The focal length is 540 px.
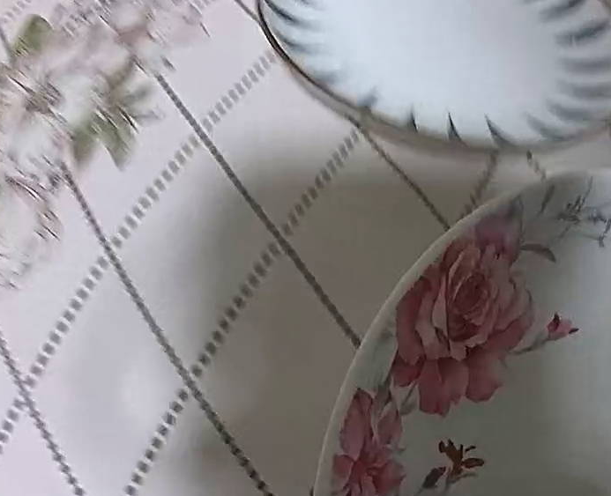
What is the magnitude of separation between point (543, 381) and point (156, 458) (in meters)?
0.132

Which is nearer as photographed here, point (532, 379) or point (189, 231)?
point (532, 379)

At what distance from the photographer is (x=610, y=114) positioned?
9.60 inches

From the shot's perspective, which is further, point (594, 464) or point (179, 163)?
point (179, 163)

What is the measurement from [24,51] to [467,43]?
0.237 m

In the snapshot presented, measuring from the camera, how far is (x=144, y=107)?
0.788ft

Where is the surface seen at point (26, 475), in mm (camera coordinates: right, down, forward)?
(-109, 77, 173)

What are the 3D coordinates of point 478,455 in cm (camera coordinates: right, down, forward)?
(4.0, 4.8, 11.4)

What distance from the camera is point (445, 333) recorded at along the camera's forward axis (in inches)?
4.50

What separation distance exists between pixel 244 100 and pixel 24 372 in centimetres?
14.7

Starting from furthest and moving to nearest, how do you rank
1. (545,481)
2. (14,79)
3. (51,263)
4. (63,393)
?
(14,79), (51,263), (63,393), (545,481)

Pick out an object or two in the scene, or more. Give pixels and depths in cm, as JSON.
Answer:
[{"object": "blue-striped white plate", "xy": [448, 29], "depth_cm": 26.7}, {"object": "table", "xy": [50, 399], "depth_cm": 18.5}]

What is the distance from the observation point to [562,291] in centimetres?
12.8

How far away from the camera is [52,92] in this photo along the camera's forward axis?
0.811 ft

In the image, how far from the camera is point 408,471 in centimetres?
10.6

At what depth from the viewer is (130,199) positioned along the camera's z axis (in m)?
0.220

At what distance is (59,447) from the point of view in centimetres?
17.7

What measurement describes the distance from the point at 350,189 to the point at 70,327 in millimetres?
124
